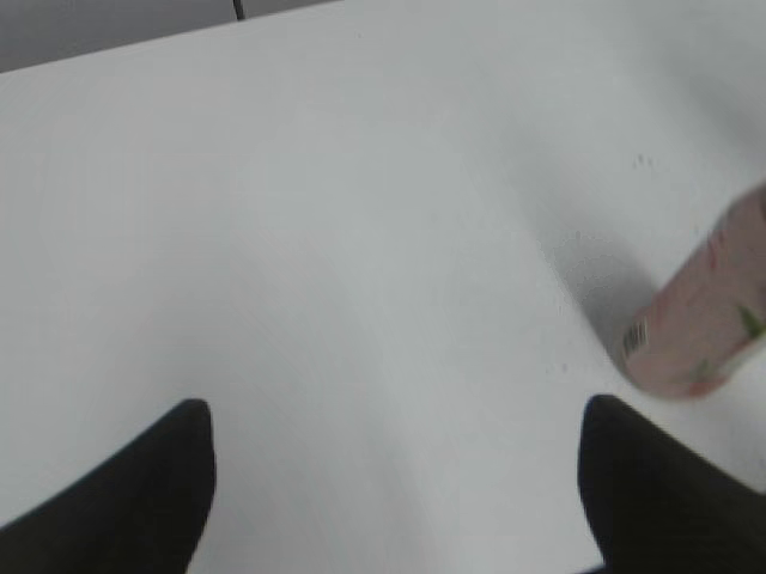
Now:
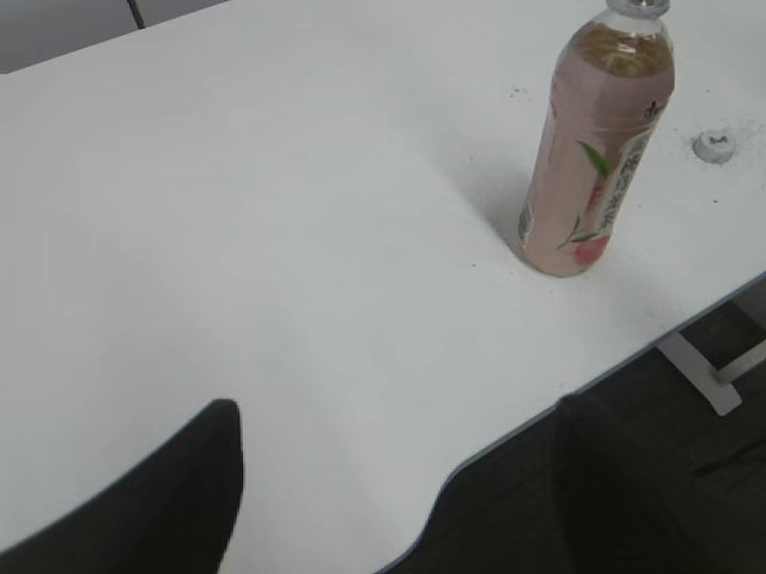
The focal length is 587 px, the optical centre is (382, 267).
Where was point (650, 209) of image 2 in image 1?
out of view
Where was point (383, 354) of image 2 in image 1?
[456, 463]
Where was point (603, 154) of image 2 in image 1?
[761, 321]
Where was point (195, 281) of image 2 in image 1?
[265, 338]
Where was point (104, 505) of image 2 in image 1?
on the gripper
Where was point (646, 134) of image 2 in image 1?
out of view
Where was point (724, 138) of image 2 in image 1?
out of view
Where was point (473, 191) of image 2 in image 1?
[576, 276]
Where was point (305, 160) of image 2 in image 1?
[394, 208]
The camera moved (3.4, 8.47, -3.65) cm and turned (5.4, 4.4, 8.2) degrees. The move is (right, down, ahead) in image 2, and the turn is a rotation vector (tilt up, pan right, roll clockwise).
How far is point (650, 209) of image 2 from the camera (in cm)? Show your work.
Same point in image 1: out of view, so can't triangulate
Depth by eye ≈ 42.6 cm
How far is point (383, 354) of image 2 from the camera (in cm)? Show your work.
Same point in image 1: (456, 463)
Lens distortion: small
Without the rotation = (456, 463) rotated by (-5.4, -4.4, -8.2) degrees = (444, 515)
Parallax in y = 515 − 354 = 161 px
Pixels from centre = 515 − 267 = 248 px
Depth = (focal length × move down − pixels from centre × move ahead) ÷ parallax = (587 × 8.47 − 248 × (-3.65)) ÷ 161 = (4971.89 − (-905.2)) ÷ 161 = 5877.09 ÷ 161 = 36.5 cm
